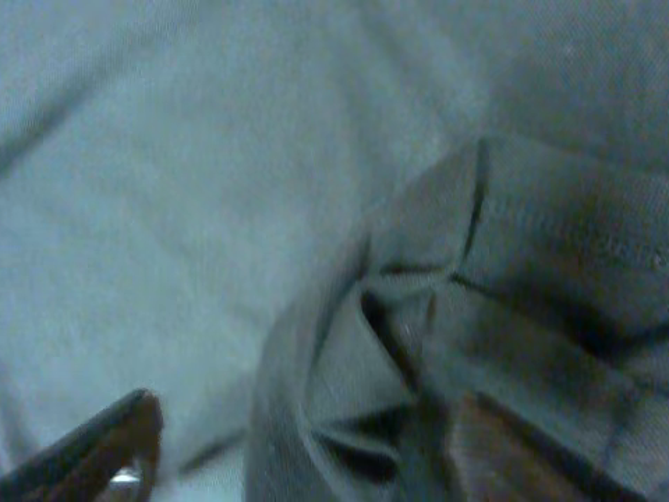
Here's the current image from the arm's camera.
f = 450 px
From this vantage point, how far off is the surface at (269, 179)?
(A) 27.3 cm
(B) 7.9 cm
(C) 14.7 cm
(C) 14.7 cm
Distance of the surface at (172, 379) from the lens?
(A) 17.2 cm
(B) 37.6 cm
(A) 17.2 cm
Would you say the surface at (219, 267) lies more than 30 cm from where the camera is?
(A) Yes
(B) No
(B) No
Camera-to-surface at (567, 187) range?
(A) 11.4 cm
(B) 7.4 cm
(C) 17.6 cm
(A) 11.4 cm
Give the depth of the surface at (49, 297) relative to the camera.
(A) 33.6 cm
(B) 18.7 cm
(B) 18.7 cm
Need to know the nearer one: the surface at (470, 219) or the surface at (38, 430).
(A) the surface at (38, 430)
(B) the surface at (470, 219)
(B) the surface at (470, 219)
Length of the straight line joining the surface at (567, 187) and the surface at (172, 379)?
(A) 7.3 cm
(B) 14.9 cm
(B) 14.9 cm
